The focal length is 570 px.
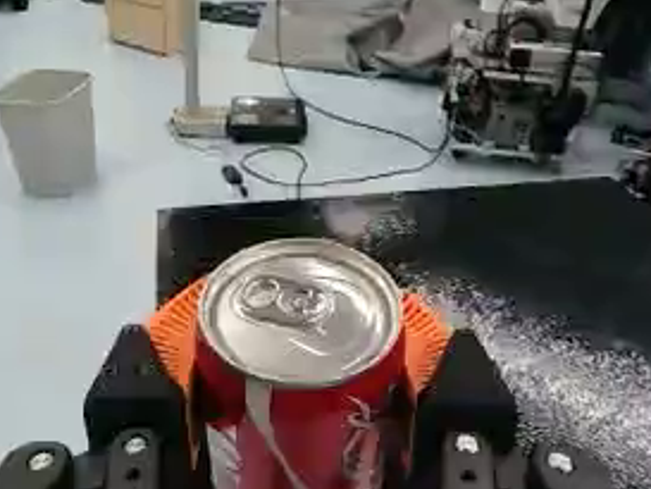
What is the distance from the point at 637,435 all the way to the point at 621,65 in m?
3.032

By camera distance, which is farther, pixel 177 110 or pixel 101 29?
pixel 101 29

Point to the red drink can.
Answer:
(301,435)

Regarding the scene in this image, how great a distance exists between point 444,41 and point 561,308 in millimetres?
2863

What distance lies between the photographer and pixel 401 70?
3.167 metres

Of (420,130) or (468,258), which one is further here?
(420,130)

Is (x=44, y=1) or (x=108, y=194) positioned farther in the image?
(x=44, y=1)

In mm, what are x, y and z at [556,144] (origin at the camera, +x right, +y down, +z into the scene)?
(960, -421, 2381)

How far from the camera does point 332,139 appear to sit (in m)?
2.579

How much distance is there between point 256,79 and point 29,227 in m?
1.655

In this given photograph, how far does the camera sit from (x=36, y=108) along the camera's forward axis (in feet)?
5.965

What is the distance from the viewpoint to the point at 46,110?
1.837m

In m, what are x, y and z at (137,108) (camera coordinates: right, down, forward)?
(-0.932, -0.675, 2.755)

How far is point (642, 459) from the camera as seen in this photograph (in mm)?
328

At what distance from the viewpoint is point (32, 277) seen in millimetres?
1662

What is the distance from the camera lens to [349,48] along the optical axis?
340.6cm

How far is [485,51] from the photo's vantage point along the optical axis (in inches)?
90.77

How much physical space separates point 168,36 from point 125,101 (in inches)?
31.39
